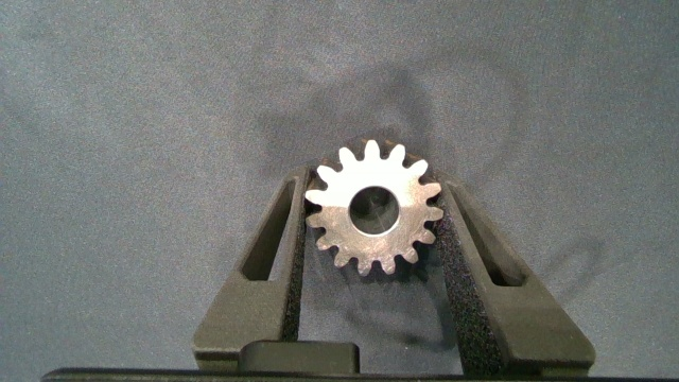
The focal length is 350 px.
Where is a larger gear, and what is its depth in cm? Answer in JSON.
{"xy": [376, 175], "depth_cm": 10.8}
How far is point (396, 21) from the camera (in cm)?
11.5
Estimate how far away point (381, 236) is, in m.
0.110
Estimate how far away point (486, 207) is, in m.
0.128
